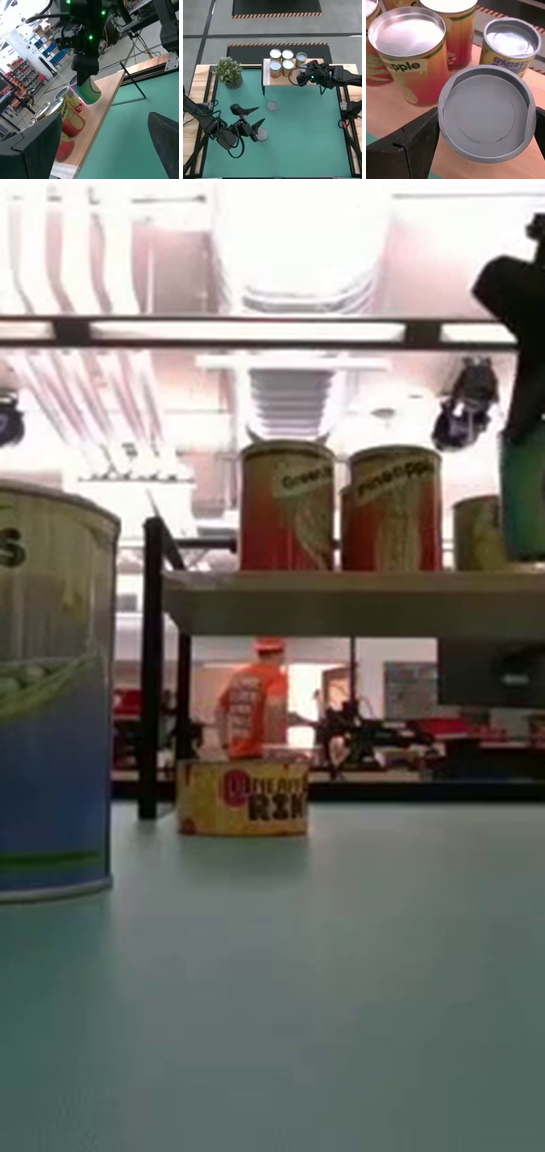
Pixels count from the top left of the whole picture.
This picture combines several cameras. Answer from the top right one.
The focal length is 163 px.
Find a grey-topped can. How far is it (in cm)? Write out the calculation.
Position in the image: (486, 113)
Opposite edges: (487, 64), (487, 162)
Size in the image = 162 - 64 = 98 px
Actual size ≈ 6.5 cm
Depth = focal length · actual size / size in the image = 163 · 6.5 / 98 = 10.8 cm
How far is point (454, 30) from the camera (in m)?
0.185
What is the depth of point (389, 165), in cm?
5.1
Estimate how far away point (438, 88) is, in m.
0.191
